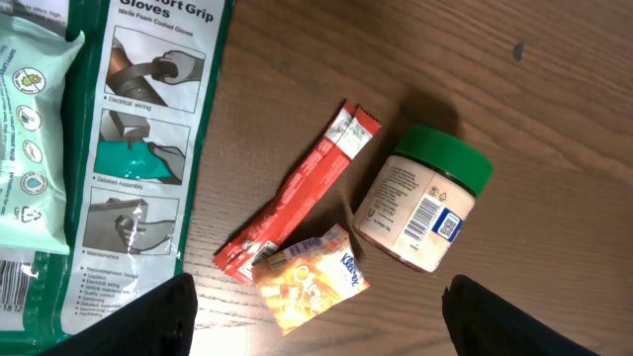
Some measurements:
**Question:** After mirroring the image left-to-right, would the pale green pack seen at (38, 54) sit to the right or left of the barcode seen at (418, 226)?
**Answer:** Right

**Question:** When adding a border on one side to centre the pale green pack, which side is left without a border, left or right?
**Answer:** Right

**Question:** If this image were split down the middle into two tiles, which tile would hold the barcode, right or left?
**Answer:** Right

